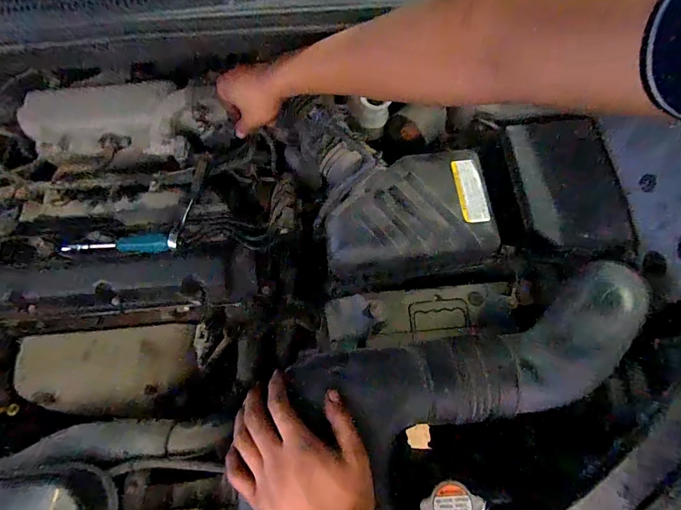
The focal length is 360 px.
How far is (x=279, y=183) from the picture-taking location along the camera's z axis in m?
0.60

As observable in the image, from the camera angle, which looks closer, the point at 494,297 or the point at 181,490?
the point at 181,490

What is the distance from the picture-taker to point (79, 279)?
0.53 m

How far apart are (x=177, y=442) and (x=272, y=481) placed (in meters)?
0.18

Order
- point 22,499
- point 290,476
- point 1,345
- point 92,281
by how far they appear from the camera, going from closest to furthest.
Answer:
point 290,476 < point 22,499 < point 92,281 < point 1,345

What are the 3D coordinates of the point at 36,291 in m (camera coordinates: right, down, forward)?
(-0.450, 0.054, 0.531)

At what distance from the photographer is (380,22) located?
347mm

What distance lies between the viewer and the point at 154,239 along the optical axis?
537mm

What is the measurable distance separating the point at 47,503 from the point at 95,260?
30.8cm

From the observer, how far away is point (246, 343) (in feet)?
1.82

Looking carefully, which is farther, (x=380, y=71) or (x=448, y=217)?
(x=448, y=217)

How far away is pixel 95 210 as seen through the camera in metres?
0.57

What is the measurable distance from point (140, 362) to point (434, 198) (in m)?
0.54

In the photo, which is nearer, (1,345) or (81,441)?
(81,441)

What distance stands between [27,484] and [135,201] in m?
0.38

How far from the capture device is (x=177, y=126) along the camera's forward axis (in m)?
0.57

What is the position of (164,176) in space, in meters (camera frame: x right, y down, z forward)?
(-0.281, -0.125, 0.573)

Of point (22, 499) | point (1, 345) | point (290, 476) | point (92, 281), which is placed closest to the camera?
point (290, 476)

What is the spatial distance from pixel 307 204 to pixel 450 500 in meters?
0.44

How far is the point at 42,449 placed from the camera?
42.3cm

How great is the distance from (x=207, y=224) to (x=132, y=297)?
0.508 ft

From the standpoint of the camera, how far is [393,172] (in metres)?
0.51

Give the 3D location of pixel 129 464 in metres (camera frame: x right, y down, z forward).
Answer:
(-0.249, 0.247, 0.423)
